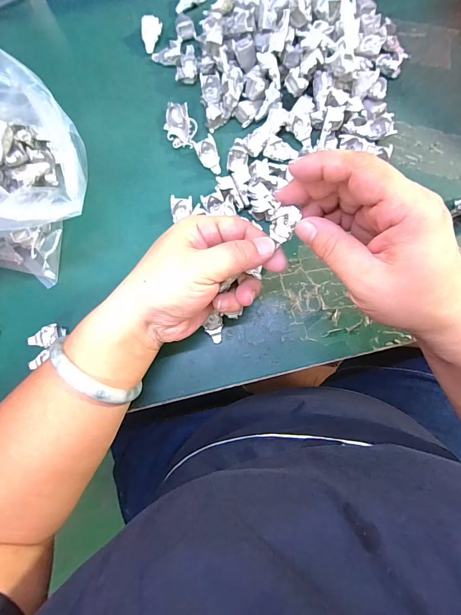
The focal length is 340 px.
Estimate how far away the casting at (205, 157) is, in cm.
29.9
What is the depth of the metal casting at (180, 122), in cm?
30.6
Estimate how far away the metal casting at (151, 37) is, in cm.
32.2
